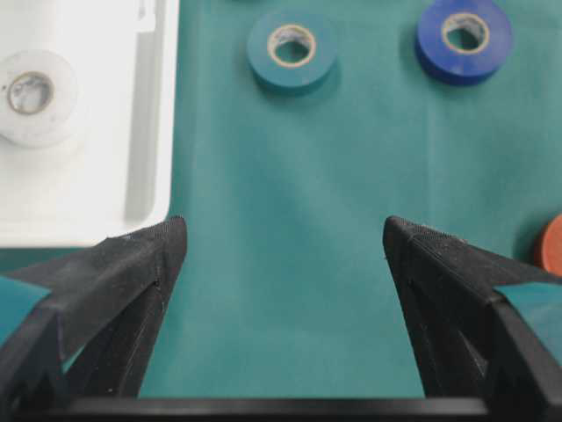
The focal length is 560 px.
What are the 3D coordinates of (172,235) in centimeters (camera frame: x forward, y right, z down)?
(15.4, -2.8, 0.8)

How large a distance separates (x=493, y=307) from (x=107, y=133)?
1.310 ft

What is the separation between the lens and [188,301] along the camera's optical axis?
412mm

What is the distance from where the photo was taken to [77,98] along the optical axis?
43.5cm

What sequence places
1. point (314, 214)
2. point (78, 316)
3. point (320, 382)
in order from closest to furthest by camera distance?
point (78, 316) < point (320, 382) < point (314, 214)

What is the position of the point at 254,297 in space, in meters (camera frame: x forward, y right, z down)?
(0.412, -0.015, 0.067)

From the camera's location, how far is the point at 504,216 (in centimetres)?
42.5

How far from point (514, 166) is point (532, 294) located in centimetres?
37.0

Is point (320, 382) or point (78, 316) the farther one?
point (320, 382)

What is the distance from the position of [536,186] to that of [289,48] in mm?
226

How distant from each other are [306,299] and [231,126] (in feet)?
0.489

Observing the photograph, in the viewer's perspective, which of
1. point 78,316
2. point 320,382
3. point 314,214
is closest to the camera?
point 78,316

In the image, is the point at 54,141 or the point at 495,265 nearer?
the point at 495,265

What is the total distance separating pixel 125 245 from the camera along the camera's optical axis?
13.3cm

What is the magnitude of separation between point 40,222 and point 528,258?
37.0cm

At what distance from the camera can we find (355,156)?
440mm

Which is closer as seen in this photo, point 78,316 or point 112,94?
point 78,316

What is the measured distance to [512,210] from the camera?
1.397ft

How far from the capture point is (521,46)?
1.516 feet

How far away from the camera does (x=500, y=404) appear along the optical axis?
3.54 inches

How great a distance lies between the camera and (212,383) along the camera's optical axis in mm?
397

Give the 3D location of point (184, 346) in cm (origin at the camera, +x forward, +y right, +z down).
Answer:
(40.4, -6.5, 10.1)

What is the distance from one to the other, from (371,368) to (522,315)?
0.323 meters
